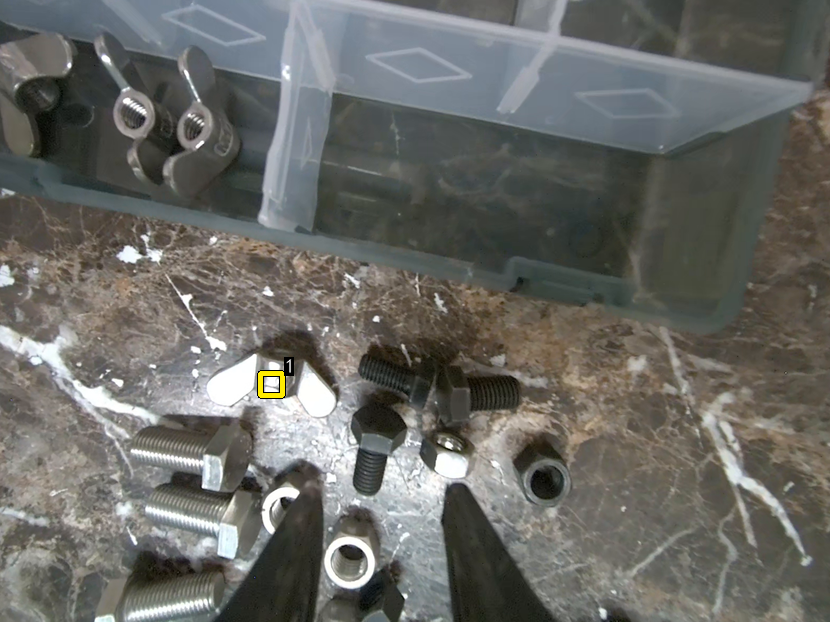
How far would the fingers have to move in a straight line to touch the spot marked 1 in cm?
8
